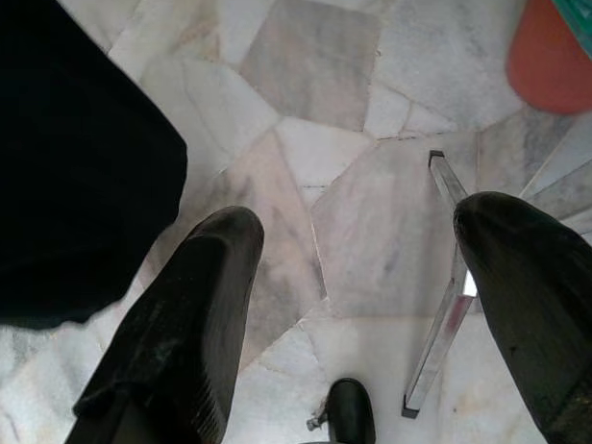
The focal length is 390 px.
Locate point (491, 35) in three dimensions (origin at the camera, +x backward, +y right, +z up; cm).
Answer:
(-67.9, 34.7, 33.1)

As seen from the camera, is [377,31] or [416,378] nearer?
[416,378]

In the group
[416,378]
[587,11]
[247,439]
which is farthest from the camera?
[247,439]

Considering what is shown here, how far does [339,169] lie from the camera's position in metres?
0.688

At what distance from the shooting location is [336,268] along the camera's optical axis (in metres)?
0.661

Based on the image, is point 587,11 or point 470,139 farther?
point 470,139

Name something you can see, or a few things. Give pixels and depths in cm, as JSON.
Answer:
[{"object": "floor", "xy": [354, 166], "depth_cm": 68.4}]

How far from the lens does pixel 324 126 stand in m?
0.707

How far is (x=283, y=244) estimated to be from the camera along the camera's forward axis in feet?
2.247

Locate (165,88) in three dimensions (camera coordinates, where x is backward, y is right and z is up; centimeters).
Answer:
(-79.6, -26.8, 27.5)

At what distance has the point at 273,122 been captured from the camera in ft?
2.388

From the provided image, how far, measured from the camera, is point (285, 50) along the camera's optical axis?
75.0 cm

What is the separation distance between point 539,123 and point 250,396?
0.665 metres

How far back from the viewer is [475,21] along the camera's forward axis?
68.8 centimetres

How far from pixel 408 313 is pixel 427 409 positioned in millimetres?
147

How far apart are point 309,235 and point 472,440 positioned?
40.1cm

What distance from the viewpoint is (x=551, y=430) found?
0.066 meters

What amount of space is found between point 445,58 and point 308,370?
59.3 cm
